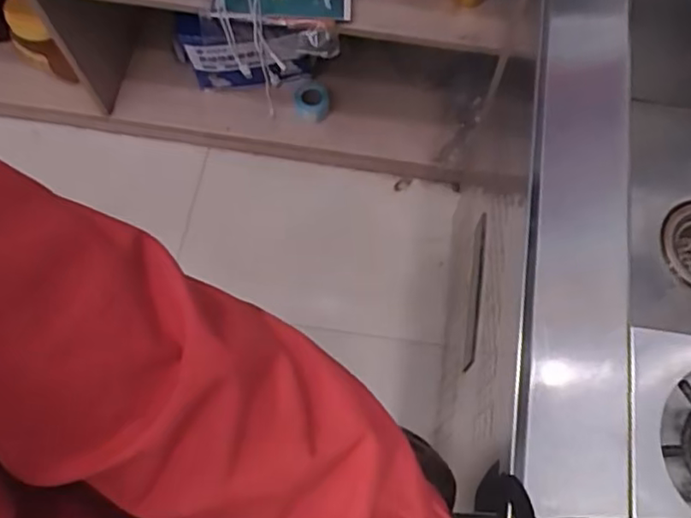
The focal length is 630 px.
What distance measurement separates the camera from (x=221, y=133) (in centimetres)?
128.5

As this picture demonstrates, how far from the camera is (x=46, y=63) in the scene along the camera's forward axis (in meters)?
1.243

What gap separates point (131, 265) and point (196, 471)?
0.088 meters

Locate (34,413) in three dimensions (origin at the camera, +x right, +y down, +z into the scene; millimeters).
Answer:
(-105, 52, 222)

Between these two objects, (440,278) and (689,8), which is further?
(440,278)

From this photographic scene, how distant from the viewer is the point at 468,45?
958 millimetres

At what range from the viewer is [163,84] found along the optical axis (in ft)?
4.234

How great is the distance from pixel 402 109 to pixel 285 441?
45.43 inches

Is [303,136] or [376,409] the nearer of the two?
[376,409]

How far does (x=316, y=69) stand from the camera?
131.6 centimetres

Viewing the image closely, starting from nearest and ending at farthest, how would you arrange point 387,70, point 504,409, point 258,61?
point 504,409 < point 258,61 < point 387,70

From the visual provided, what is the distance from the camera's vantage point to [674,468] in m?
0.453

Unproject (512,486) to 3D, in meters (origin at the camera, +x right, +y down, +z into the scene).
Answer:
(0.106, 0.144, 0.395)

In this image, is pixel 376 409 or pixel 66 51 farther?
pixel 66 51

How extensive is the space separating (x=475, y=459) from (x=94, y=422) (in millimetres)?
438

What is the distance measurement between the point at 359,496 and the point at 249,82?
3.621 ft

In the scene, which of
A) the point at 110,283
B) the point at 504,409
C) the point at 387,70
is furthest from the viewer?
the point at 387,70

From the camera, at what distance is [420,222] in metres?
1.267

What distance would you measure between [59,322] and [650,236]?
665 mm

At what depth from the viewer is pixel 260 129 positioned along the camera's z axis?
127.7 cm

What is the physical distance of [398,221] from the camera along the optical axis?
50.14 inches

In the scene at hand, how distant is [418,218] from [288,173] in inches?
11.28

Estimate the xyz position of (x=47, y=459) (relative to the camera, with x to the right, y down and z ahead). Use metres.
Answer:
(-0.108, 0.073, 0.239)
